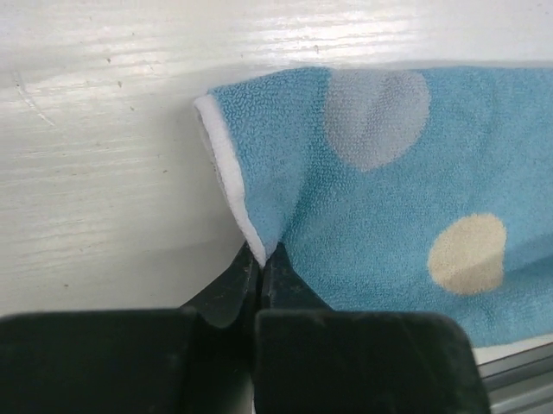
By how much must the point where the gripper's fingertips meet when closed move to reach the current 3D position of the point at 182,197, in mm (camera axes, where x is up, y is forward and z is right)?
(22, -11, -34)

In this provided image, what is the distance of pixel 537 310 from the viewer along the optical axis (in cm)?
17.2

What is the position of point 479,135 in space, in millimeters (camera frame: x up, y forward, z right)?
(34, 150, 90)

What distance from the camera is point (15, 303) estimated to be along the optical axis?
134 mm

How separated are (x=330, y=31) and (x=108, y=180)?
10.5 centimetres

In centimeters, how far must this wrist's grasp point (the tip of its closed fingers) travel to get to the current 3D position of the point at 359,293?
4.9

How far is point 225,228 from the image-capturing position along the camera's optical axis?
14.7 centimetres

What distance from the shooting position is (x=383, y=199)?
0.148m

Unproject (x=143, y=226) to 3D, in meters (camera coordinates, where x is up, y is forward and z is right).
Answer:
(-0.006, 0.138, -0.056)

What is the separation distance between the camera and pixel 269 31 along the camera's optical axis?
0.419 ft

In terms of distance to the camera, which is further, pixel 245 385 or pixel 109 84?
pixel 109 84

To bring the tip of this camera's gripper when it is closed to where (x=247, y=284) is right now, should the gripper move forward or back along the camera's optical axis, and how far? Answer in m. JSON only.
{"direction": "back", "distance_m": 0.054}

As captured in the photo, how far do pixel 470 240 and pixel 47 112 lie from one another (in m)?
0.189

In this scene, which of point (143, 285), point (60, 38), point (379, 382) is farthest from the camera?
point (143, 285)

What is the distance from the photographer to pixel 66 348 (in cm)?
3.2

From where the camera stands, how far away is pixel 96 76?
0.118 metres

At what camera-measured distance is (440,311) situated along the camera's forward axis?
166mm

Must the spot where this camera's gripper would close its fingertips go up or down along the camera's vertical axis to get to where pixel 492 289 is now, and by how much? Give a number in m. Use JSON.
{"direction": "down", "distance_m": 0.024}

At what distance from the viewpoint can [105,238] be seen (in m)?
0.136

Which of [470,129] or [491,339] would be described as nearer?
[470,129]

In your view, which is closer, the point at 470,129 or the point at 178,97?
the point at 178,97

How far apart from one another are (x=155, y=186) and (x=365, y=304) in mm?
107

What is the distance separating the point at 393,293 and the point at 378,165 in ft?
0.207

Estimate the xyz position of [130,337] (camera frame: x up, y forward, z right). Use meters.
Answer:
(-0.012, 0.033, -0.014)

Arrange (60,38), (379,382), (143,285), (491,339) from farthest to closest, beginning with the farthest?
(491,339), (143,285), (60,38), (379,382)

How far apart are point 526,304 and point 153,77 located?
20.3 cm

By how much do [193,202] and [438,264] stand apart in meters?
0.120
